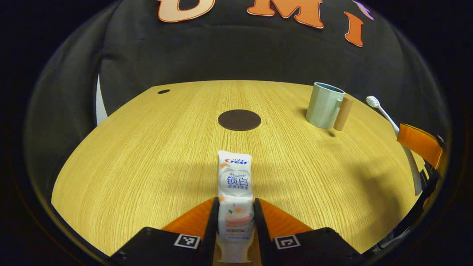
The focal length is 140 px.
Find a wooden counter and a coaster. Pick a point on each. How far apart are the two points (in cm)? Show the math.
Wooden counter: at (153, 163), depth ≈ 12.9 cm
Coaster: at (239, 120), depth ≈ 18.5 cm
Offset across the image ≈ 10.8 cm
Depth offset = 18.5 - 12.9 = 5.6 cm
Total distance = √(offset across the image² + depth offset²) = √(10.8² + 5.6²) = 12.2 cm
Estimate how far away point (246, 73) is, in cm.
30.6
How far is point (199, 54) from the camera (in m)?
0.254
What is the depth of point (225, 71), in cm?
30.0
